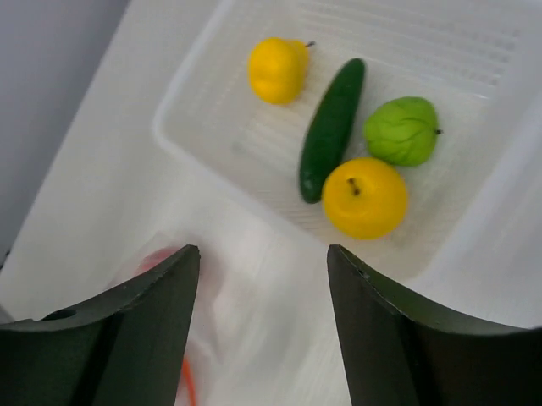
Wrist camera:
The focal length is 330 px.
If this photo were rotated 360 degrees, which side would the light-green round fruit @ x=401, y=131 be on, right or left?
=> Right.
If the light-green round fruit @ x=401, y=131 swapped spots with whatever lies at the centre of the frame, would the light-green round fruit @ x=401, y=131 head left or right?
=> Left.
